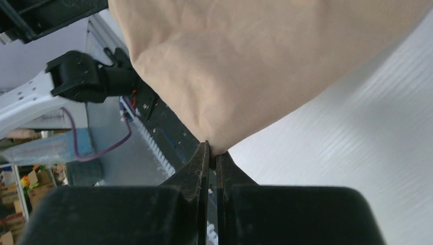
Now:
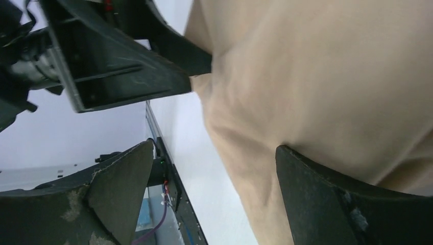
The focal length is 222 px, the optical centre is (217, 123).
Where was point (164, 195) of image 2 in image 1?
[123, 112]
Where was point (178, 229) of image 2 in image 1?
[150, 137]
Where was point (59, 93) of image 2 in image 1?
out of view
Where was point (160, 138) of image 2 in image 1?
[119, 48]
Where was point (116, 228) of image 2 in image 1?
on the gripper
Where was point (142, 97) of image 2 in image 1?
moved
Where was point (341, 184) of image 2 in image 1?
on the gripper
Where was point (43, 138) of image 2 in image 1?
out of view
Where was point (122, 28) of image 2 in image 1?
out of view
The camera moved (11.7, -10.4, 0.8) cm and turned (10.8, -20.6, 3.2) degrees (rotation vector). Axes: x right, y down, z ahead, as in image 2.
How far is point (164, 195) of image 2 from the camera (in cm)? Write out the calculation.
Same point in image 1: (123, 112)
Lens distortion: small
Without the rotation = (123, 112) rotated by (-10.8, 20.6, -3.2) degrees = (208, 156)
Disparity in x = 208 - 164 = 44 px
Pixels from centre = 208 - 217 = -9 px
Depth = (focal length × move right - pixels from centre × move ahead) / disparity = (222 × 11.7 - (-9) × 0.8) / 44 = (2597.4 - (-7.2)) / 44 = 2604.6 / 44 = 59.2 cm
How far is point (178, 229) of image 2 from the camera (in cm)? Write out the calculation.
Same point in image 1: (150, 137)
Lens distortion: small
Without the rotation = (150, 137) rotated by (-10.8, 20.6, -3.2) degrees = (233, 180)
Disparity in x = 233 - 178 = 55 px
Pixels from centre = 233 - 217 = 16 px
Depth = (focal length × move right - pixels from centre × move ahead) / disparity = (222 × 11.7 - 16 × 0.8) / 55 = (2597.4 - 12.8) / 55 = 2584.6 / 55 = 47.0 cm
